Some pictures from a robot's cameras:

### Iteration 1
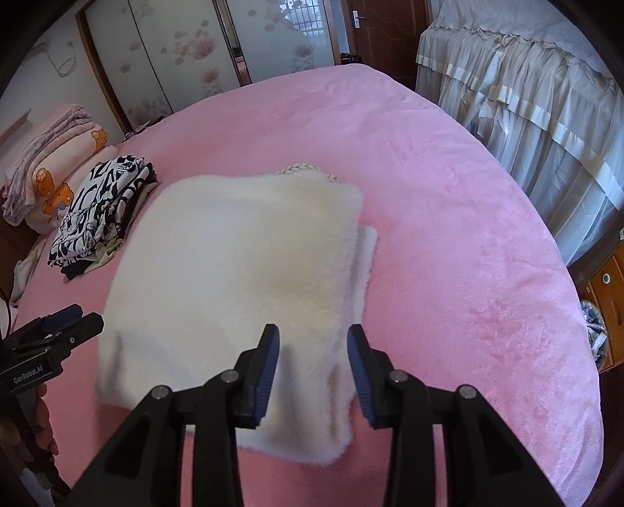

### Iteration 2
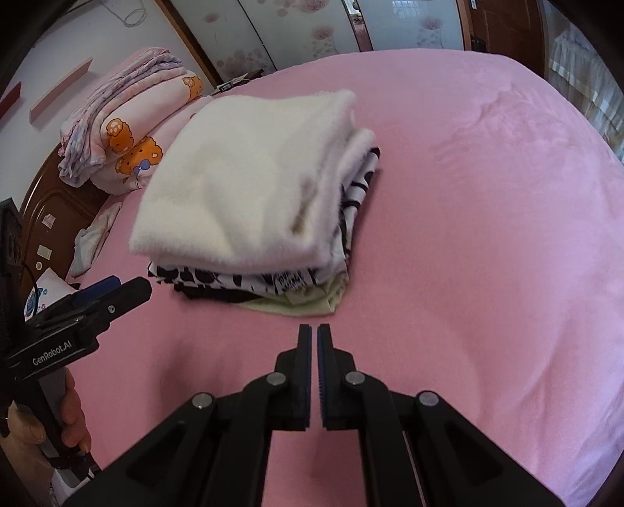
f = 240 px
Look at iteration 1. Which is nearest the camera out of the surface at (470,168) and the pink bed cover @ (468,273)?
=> That would be the pink bed cover @ (468,273).
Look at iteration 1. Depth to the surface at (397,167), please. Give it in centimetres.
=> Around 31.0 centimeters.
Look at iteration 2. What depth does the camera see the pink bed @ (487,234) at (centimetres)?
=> 23.0 centimeters or so.
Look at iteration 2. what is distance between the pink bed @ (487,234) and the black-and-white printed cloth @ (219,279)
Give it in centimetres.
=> That's roughly 32.8 centimeters.
